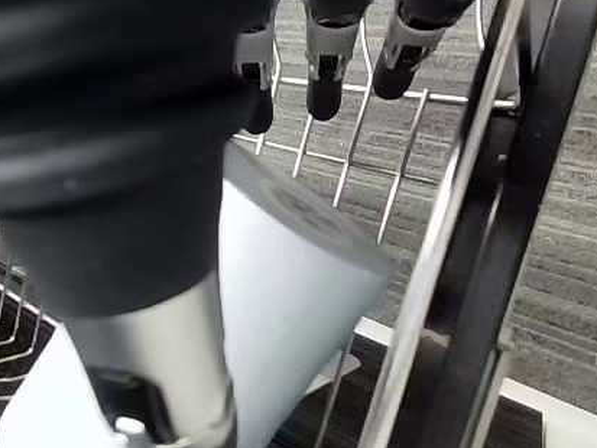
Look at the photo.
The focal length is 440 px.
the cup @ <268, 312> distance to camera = 11.5 centimeters
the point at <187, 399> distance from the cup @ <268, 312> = 3.7 centimeters
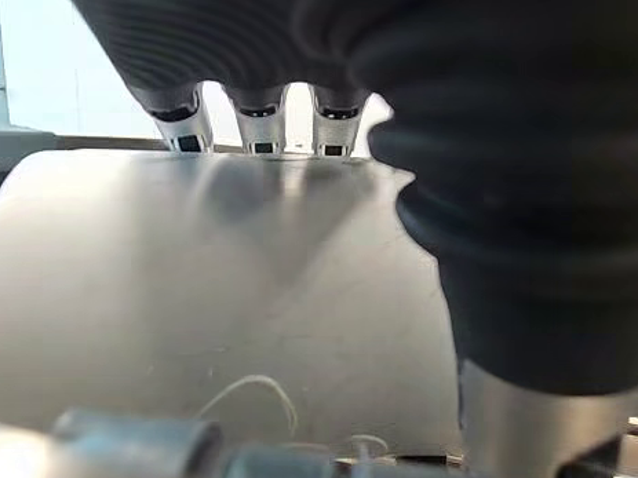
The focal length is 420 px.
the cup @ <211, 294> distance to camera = 8.2 centimeters
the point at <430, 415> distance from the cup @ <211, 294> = 4.9 centimeters
